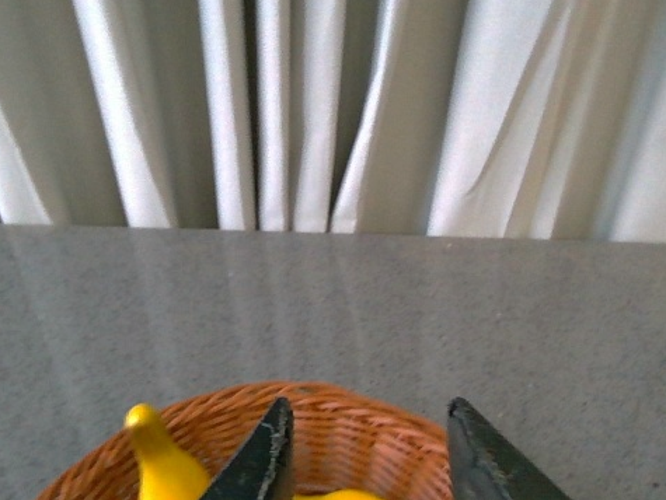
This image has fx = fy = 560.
the spot at column 560, row 142 observed depth (millimetres):
525
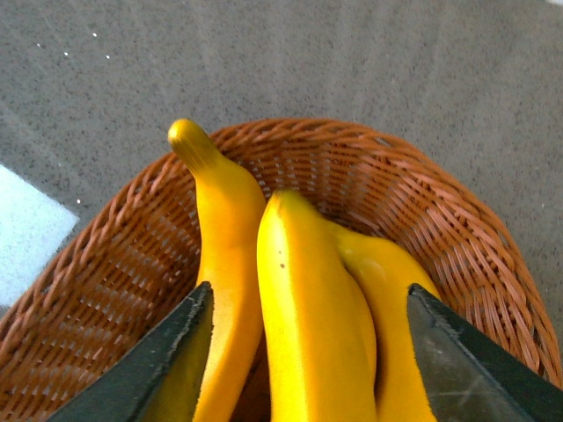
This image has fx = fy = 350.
the spot at column 51, row 360 observed depth (millimetres):
180
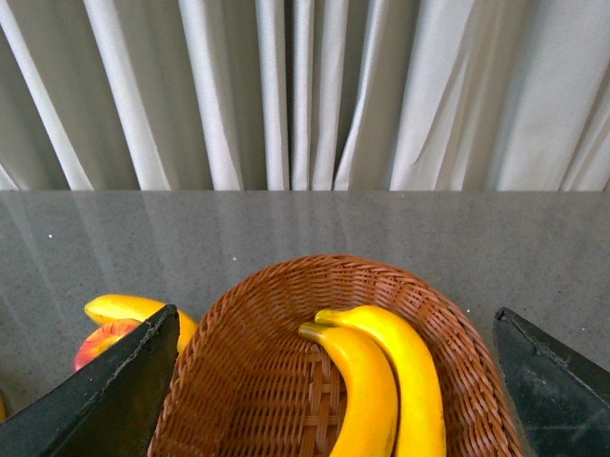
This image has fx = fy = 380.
the spot at column 262, row 261 observed depth (millimetres):
511
